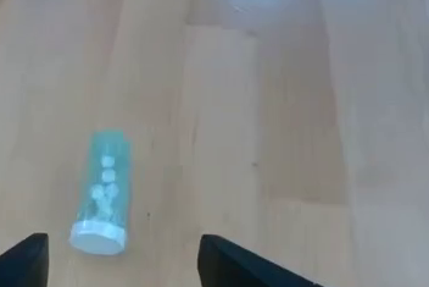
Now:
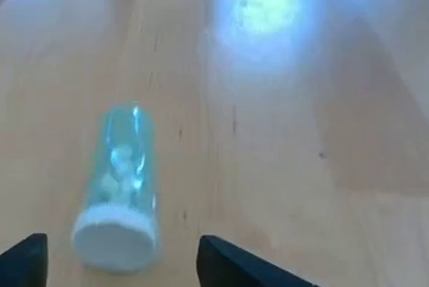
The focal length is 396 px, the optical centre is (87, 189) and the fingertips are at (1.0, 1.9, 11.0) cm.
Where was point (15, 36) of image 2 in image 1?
[19, 35]
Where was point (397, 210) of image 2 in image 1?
[301, 215]
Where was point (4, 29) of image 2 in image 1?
[9, 27]
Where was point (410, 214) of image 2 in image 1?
[308, 218]
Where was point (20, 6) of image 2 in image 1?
out of view
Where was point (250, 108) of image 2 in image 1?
[208, 117]
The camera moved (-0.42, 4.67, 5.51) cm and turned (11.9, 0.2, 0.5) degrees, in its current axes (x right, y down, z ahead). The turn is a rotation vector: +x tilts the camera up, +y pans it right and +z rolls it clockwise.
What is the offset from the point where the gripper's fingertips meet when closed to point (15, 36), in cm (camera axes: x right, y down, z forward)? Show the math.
Same point in image 1: (19, 35)
Lens distortion: small
With the camera's turn undone = (19, 35) rotated by (-11.9, -0.2, -0.5) degrees = (20, 124)
Shift in y = 124 - 36 = 88 px
Pixels from centre = 124 - 189 = -65 px
Depth = (focal length * move down - pixels from centre * move ahead) / shift = (396 * 4.67 - (-65) * 5.51) / 88 = (1849.32 - (-358.15)) / 88 = 2207.47 / 88 = 25.1 cm
Right of the camera = (x - centre x) * depth / focal length = (15 - 87) * 25.1 / 396 = -4.6 cm
Down from the camera = (y - centre y) * depth / focal length = (36 - 189) * 25.1 / 396 = -9.7 cm
From the fingertips = (right, down, depth) - fingertips = (-4.6, -9.7, 25.1) - (1.0, 1.9, 11.0) = (-5.6, -11.6, 14.1) cm
Between the fingers? no
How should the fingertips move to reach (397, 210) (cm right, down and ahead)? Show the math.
Same point in image 1: (301, 215)
Lens distortion: small
With the camera's turn undone = (301, 215) rotated by (-11.9, -0.2, -0.5) degrees = (307, 298)
Shift in x = 307 - 397 = -90 px
Pixels from centre = 307 - 87 = 220 px
Depth = (focal length * move right - pixels from centre * move ahead) / shift = (396 * (-0.42) - 220 * 5.51) / (-90) = (-166.32 - 1212.2) / (-90) = -1378.52 / (-90) = 15.3 cm
Right of the camera ≈ 12.2 cm
Down from the camera ≈ 0.8 cm
From the fingertips = (right, down, depth) - fingertips = (12.2, 0.8, 15.3) - (1.0, 1.9, 11.0) = (11.2, -1.1, 4.3) cm
Between the fingers? no
